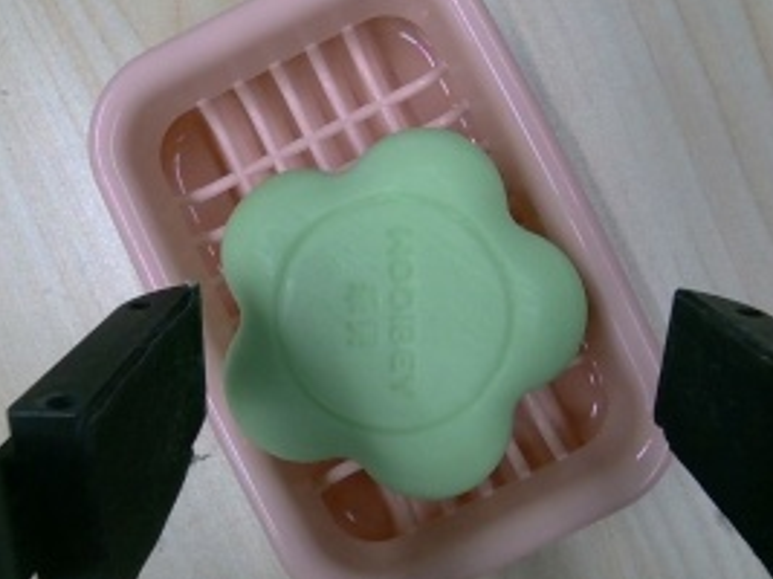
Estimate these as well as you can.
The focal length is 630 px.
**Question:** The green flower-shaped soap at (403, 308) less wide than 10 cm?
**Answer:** yes

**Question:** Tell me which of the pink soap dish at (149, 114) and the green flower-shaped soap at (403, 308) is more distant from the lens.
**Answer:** It's the pink soap dish.

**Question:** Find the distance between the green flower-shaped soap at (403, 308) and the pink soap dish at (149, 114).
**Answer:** They're about 6.7 cm apart.

